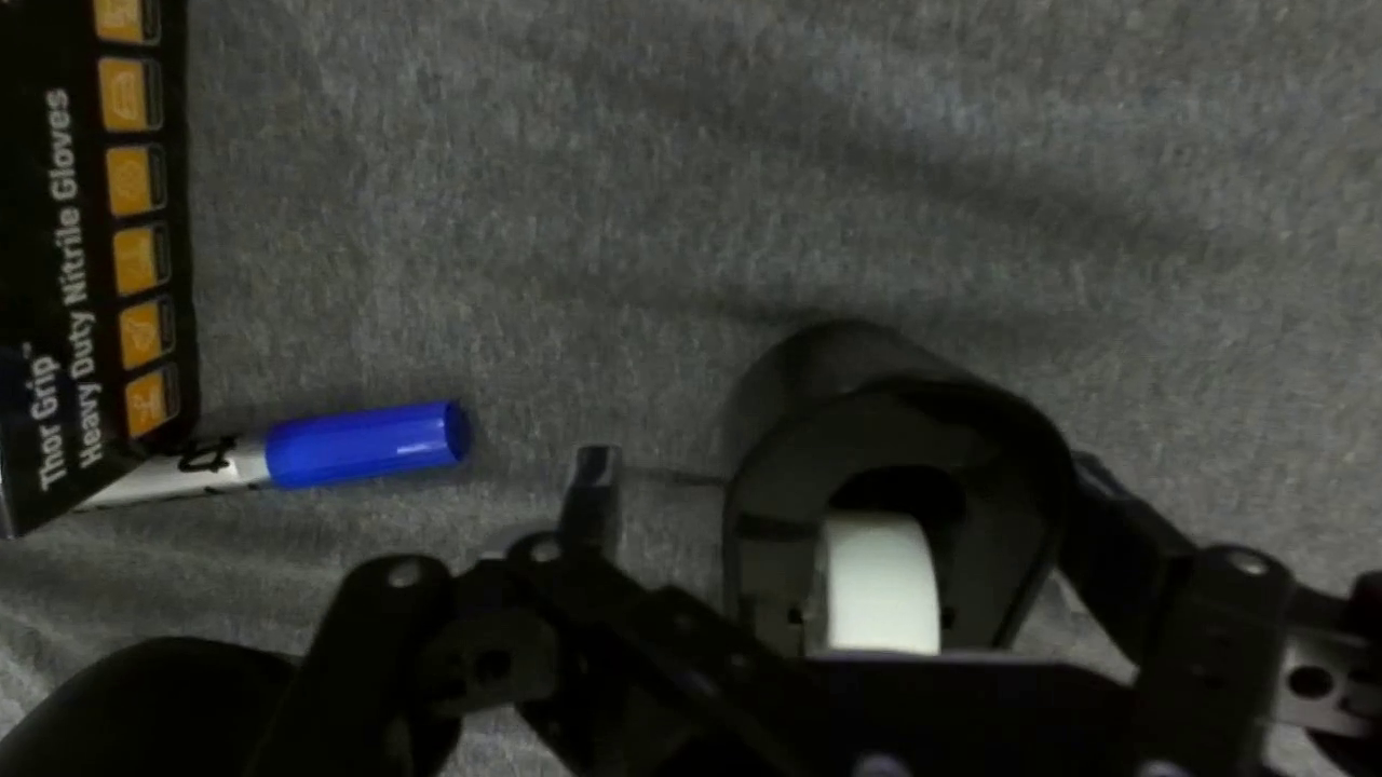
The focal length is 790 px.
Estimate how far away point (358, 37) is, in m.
0.178
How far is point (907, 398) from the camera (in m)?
0.140
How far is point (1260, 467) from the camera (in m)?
0.216
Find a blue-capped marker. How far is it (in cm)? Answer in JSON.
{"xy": [362, 445], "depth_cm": 20.1}
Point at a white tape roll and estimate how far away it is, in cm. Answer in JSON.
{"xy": [880, 587], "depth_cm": 14.8}
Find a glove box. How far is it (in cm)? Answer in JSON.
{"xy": [98, 248], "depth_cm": 16.7}
